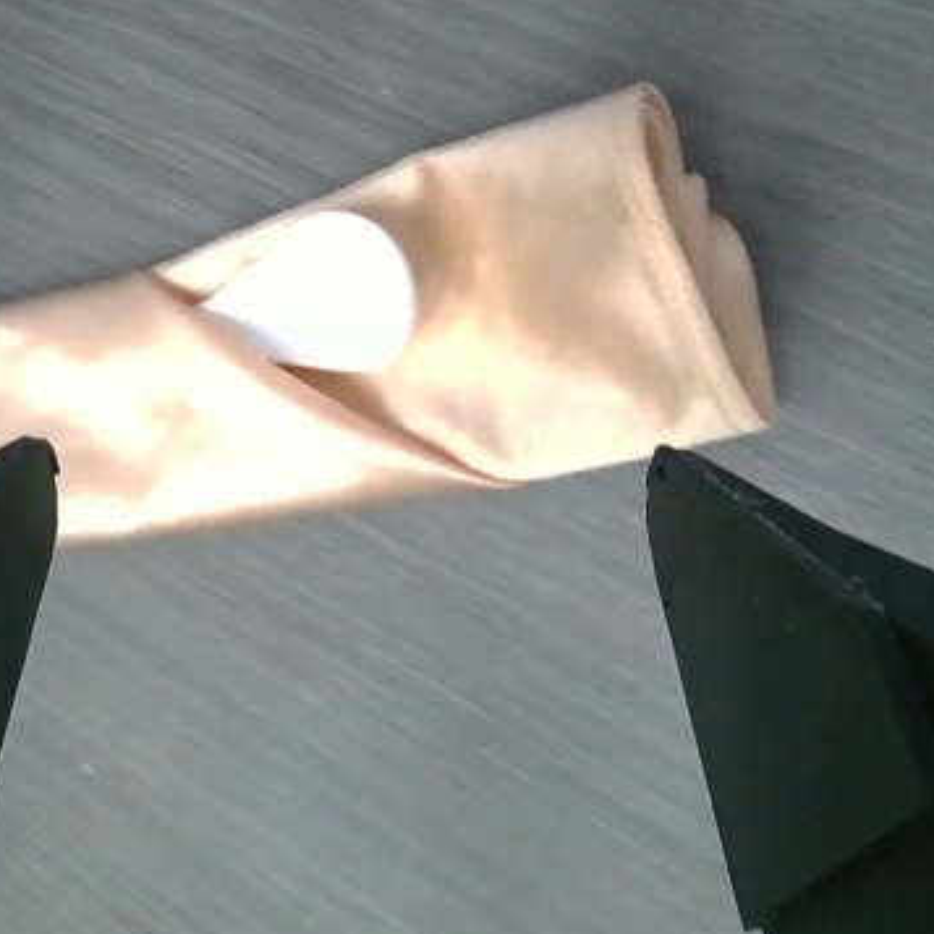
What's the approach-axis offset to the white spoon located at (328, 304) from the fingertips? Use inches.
Approx. 4.1 inches.
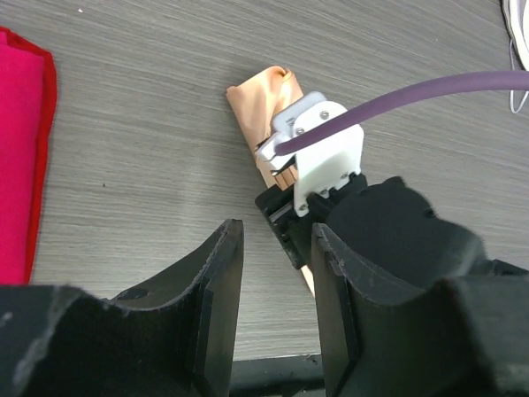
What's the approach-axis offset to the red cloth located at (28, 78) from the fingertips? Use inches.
Approx. 5.9 inches.
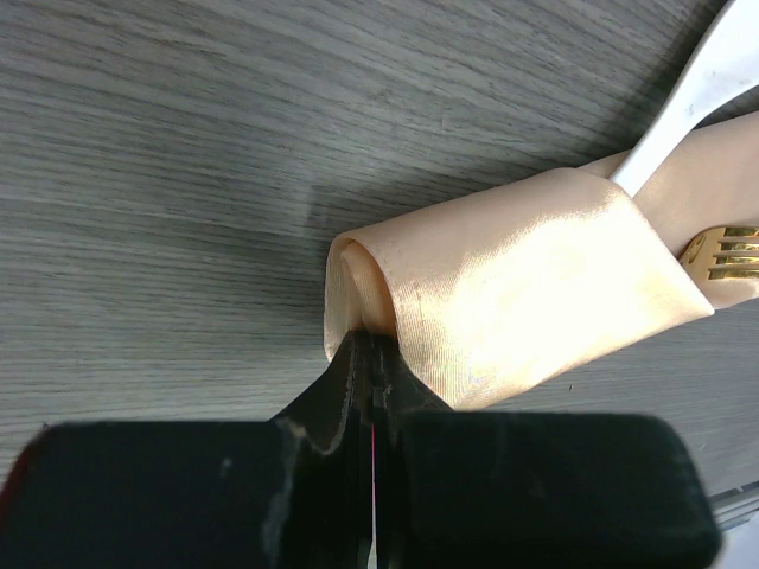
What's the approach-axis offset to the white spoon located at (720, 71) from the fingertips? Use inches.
Approx. 2.7 inches.
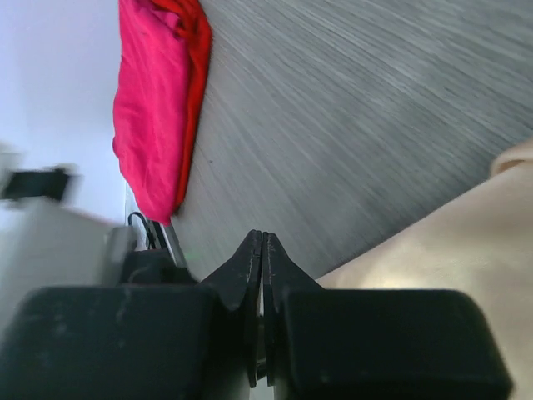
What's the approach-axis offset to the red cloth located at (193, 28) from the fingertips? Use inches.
Approx. 9.1 inches.
